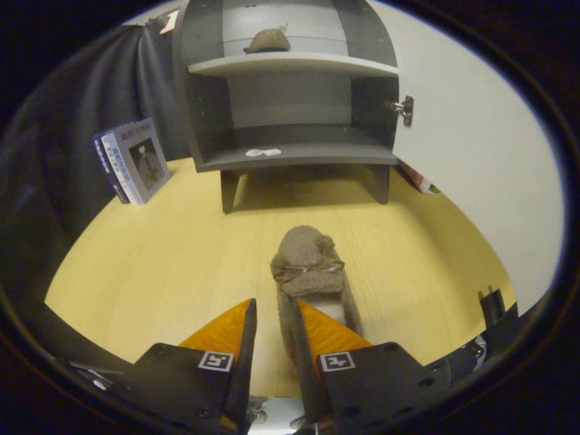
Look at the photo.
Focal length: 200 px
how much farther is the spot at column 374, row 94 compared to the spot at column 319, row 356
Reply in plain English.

Around 10.6 inches, I think.

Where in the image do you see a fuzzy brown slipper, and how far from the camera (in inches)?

column 309, row 269, 7.4 inches

